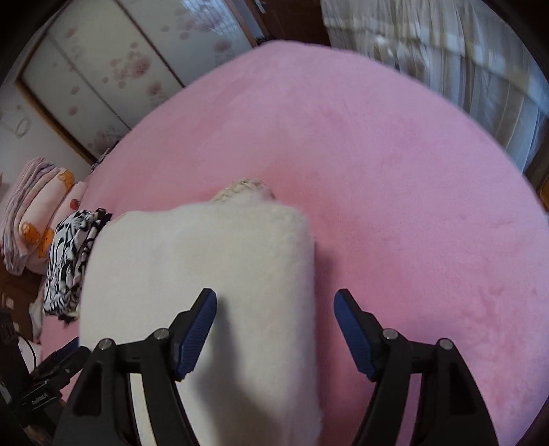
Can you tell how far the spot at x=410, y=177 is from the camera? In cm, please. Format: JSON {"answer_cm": 15.4}
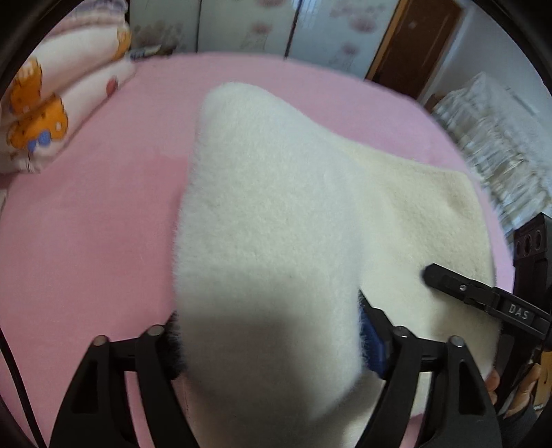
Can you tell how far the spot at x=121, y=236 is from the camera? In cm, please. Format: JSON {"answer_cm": 26.9}
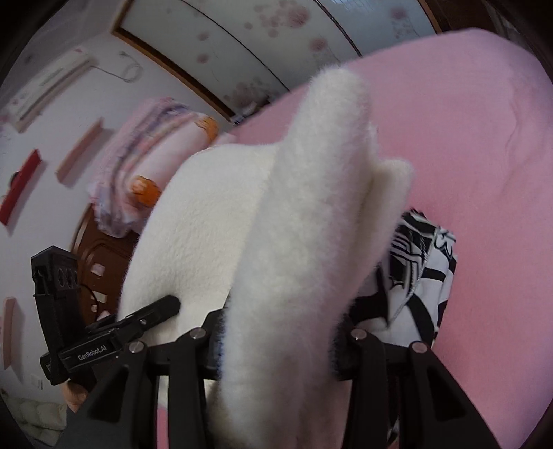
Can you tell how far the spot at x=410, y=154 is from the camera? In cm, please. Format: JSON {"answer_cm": 29.5}
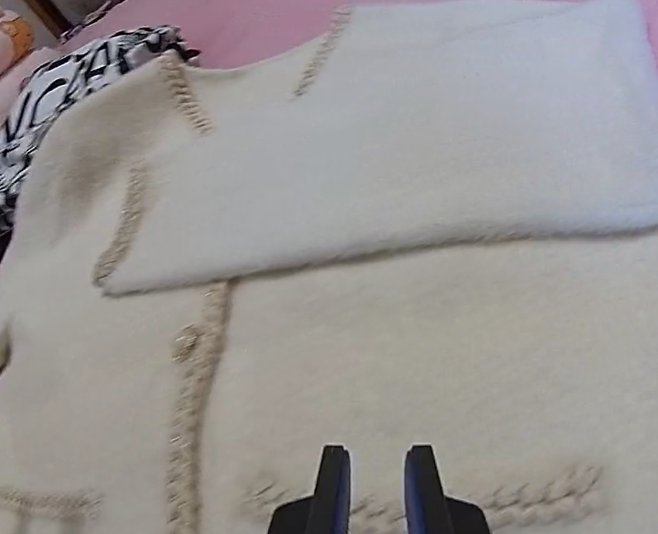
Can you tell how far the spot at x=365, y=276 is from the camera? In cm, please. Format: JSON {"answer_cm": 24.5}
